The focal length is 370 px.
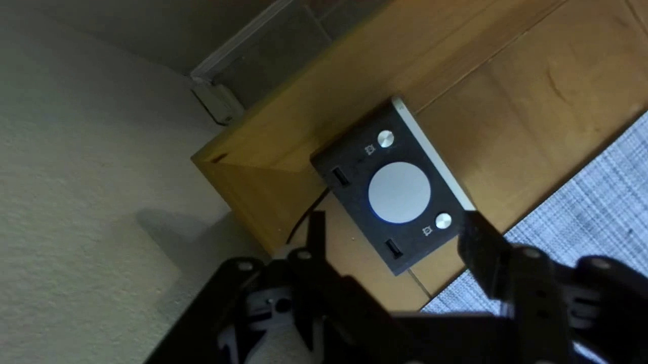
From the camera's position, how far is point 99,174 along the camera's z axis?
1.052 ft

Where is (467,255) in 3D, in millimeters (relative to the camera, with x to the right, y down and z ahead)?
(60, 30, 157)

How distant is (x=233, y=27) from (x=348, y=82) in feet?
1.864

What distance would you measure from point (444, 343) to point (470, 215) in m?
0.080

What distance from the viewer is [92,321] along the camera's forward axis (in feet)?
0.729

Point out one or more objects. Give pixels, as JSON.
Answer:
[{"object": "thin cable", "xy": [307, 213]}]

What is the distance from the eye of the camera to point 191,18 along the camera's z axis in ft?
2.057

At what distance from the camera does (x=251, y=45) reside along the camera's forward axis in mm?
861

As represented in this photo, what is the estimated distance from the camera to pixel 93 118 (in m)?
0.370

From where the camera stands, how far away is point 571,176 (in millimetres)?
301

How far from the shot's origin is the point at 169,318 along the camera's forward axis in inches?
10.97

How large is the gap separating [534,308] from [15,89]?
38.6 centimetres

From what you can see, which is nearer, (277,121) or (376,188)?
(376,188)

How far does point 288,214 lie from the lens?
0.306 metres

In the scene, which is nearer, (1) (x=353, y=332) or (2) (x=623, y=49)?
(1) (x=353, y=332)

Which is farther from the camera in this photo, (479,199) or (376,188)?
(479,199)

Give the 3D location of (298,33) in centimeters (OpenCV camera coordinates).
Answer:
(-6.3, -35.1, 86.1)

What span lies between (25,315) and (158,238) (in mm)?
141
